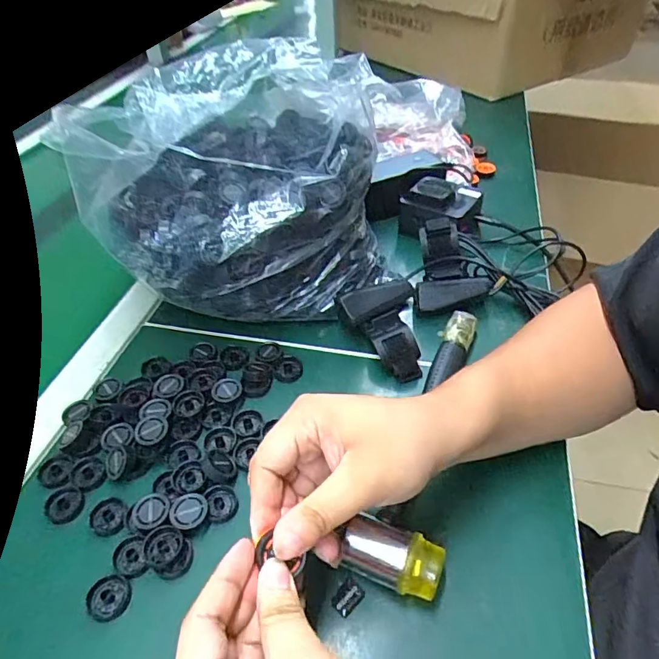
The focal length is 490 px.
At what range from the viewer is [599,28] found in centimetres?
87.2

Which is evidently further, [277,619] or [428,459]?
[428,459]

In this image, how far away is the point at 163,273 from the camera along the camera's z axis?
39.5 cm

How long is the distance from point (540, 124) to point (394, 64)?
19.77 inches

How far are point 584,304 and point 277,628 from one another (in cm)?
31.1

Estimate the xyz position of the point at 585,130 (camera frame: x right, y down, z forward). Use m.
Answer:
(0.718, -0.558, 1.366)

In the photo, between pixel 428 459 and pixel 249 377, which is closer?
pixel 428 459

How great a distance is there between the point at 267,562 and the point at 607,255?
4.678 feet

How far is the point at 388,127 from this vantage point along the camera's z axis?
664mm

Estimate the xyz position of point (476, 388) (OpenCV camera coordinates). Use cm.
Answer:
(9.2, 3.7, 30.3)

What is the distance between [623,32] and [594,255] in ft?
1.912

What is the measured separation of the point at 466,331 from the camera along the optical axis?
439 millimetres

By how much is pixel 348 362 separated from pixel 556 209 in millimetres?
1049

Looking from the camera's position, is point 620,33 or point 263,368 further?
point 620,33

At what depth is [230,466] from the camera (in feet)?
1.167

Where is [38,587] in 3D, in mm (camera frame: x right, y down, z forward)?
(-181, 161, 303)

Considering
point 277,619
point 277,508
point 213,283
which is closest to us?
point 277,619

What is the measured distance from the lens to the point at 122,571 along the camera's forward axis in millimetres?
310

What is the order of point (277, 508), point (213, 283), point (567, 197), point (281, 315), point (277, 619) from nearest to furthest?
point (277, 619)
point (277, 508)
point (213, 283)
point (281, 315)
point (567, 197)

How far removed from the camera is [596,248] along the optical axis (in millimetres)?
1353

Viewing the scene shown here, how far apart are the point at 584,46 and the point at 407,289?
75.7 centimetres

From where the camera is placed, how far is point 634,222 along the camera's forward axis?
132.1 centimetres

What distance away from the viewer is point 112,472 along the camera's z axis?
0.358m
